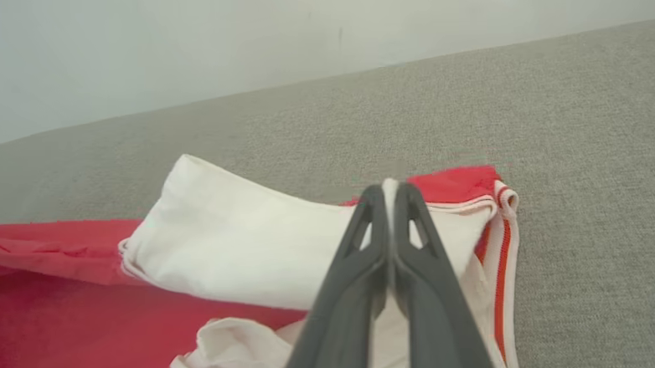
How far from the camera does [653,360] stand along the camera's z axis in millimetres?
128

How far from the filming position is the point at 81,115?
30.60 inches

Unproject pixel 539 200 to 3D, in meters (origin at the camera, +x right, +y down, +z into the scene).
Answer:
(0.111, 0.008, 0.198)

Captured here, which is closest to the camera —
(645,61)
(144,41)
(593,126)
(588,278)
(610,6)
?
(588,278)

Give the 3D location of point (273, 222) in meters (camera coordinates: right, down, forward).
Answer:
(-0.020, 0.014, 0.162)

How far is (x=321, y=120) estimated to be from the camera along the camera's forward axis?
342 millimetres

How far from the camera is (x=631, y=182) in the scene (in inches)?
7.28

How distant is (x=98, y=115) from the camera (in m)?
0.764

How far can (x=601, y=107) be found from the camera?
9.36 inches

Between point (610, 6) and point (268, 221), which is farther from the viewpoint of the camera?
point (610, 6)

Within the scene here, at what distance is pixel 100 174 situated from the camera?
0.394 metres

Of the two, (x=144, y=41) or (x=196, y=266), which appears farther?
(x=144, y=41)

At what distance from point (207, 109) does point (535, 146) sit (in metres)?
0.332

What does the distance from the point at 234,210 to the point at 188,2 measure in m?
0.520

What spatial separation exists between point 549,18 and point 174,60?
1.755 ft

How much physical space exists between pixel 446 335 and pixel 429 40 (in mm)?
532

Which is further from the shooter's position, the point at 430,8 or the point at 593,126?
the point at 430,8

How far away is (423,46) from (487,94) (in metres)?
0.271

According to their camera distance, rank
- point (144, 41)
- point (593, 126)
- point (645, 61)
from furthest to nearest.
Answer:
point (144, 41) > point (645, 61) > point (593, 126)

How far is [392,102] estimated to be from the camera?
0.332m

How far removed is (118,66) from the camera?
693 mm

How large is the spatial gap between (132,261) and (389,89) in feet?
0.819

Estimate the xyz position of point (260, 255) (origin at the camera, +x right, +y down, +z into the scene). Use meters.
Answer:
(-0.023, 0.026, 0.154)
